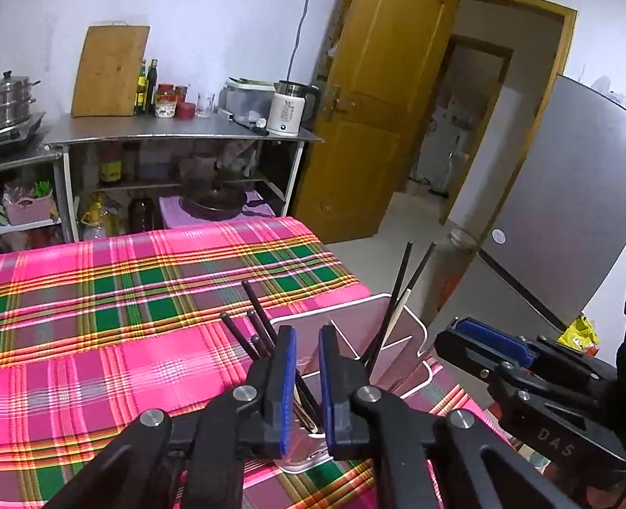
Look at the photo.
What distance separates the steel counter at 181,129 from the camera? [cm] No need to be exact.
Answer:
103 centimeters
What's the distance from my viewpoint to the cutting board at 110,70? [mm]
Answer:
931 millimeters
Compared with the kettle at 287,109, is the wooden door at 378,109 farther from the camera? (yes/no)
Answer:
Yes
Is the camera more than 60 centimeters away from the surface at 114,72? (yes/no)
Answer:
Yes
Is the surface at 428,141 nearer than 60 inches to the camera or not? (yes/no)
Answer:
No
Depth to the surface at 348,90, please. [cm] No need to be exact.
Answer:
136 centimeters
